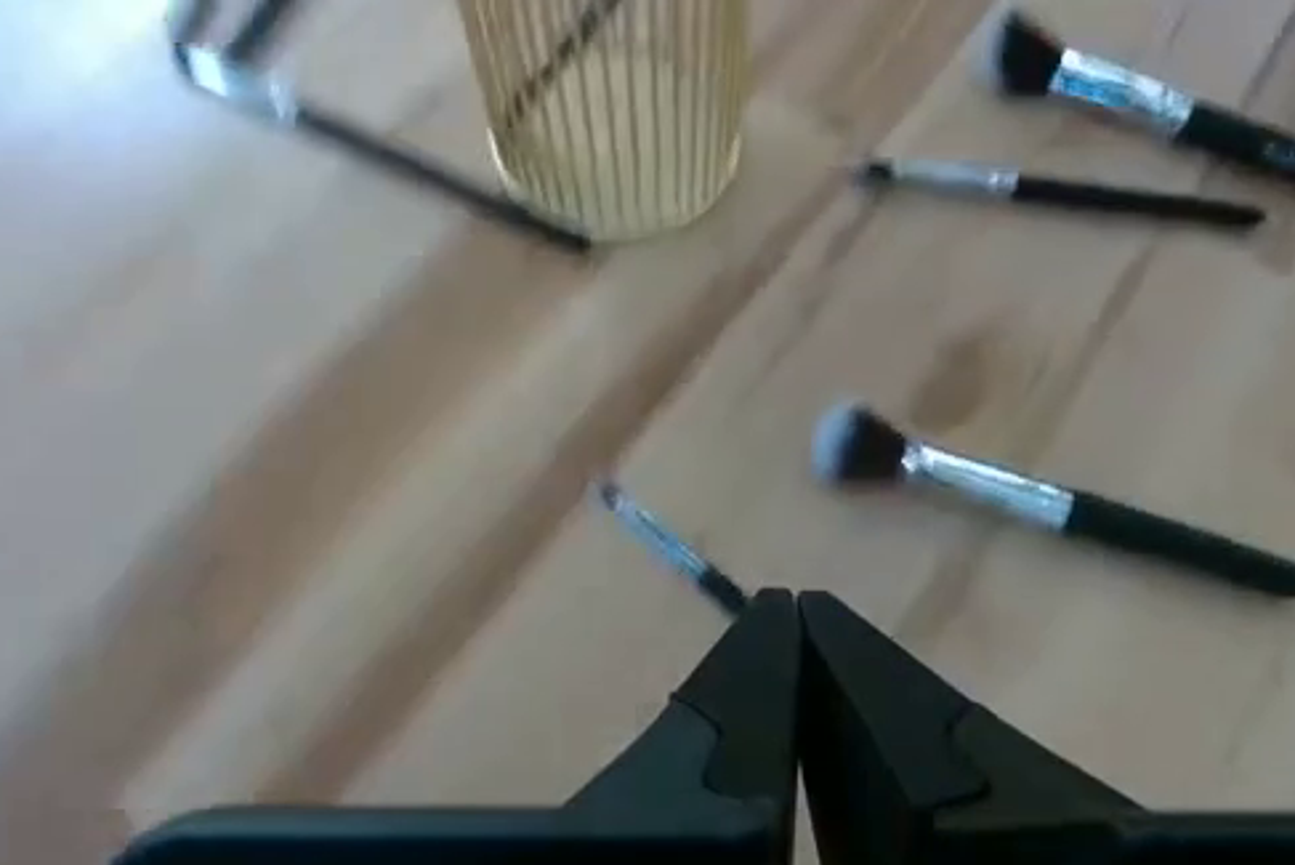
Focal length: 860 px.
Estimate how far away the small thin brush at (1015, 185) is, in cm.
27.5
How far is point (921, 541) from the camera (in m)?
0.236
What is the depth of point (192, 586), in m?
0.222
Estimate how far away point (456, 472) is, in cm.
23.5
